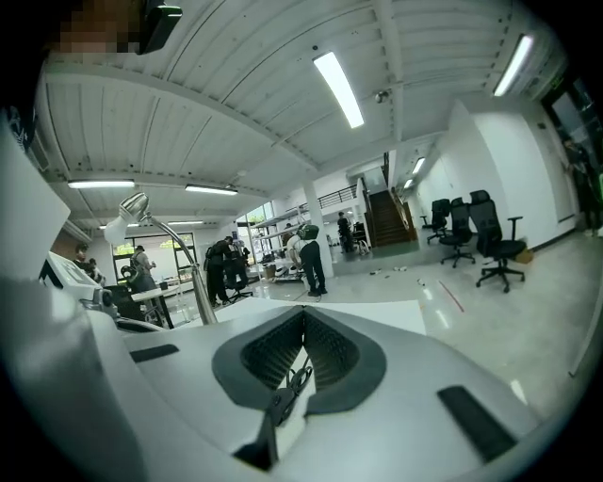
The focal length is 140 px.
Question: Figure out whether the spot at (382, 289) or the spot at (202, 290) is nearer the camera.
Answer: spot at (202, 290)

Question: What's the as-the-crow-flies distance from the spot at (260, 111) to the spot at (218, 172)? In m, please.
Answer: 1.70

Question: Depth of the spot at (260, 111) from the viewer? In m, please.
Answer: 1.52

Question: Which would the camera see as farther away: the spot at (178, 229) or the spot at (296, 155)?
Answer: spot at (178, 229)

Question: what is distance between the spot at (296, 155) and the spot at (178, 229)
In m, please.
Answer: 4.76

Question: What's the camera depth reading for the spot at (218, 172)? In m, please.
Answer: 2.64

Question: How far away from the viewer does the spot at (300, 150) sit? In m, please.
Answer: 2.62

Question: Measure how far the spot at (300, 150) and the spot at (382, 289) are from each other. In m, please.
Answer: 2.97

